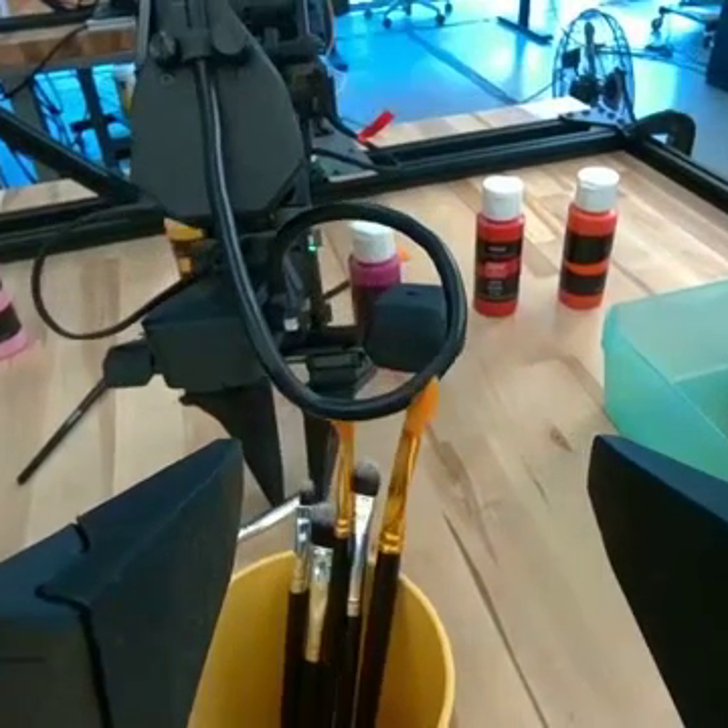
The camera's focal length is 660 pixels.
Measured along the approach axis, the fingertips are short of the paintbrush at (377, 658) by 5.5 cm.
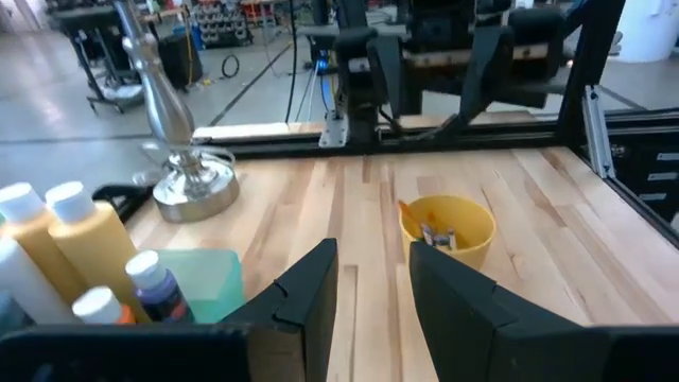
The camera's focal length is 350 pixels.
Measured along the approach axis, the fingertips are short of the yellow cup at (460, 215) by 21.1 cm.
